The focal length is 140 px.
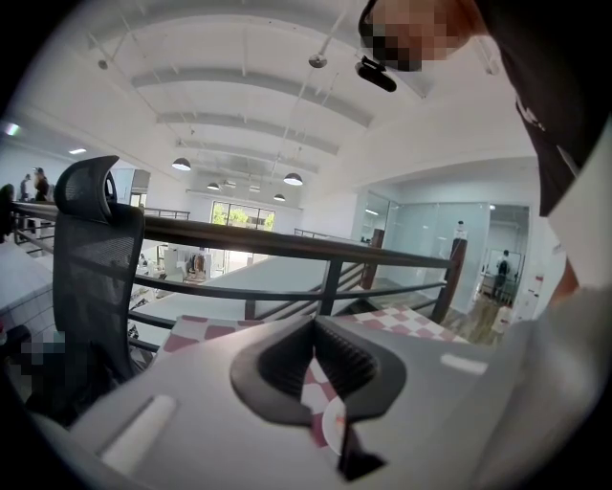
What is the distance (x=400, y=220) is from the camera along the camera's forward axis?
3.870 m

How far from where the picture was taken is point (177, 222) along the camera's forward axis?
1.165 feet

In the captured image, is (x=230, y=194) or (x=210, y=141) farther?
(x=230, y=194)

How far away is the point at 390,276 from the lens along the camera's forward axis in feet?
13.111

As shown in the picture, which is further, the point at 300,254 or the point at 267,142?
the point at 267,142

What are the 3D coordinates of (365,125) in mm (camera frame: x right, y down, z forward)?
(1279, -2681, 2580)

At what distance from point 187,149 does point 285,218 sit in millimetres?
4577

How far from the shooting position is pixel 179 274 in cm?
512.0

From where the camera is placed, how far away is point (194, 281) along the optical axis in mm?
5091

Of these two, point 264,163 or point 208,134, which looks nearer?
point 208,134

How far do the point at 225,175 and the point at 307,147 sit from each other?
3553 mm

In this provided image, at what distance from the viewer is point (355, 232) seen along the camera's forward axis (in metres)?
3.510

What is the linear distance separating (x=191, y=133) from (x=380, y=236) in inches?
205.76

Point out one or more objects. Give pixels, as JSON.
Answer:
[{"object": "plate", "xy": [332, 427]}]

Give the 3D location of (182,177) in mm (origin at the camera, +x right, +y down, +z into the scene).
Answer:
(-5109, -2727, 4411)

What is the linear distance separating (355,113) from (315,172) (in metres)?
2.791

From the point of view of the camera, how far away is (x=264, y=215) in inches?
221.73

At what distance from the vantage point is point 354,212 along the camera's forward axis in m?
3.421
